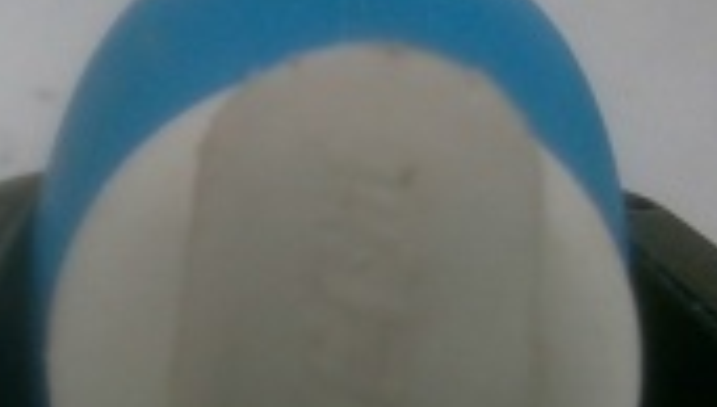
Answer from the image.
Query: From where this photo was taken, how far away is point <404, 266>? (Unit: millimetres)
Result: 70 millimetres.
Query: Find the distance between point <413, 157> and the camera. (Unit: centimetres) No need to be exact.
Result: 7 centimetres.
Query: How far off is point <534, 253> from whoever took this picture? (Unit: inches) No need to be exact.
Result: 3 inches.
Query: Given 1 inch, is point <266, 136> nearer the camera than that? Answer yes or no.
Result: No.
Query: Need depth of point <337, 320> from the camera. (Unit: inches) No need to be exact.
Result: 3 inches.
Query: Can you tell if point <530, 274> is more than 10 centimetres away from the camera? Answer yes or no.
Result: No.
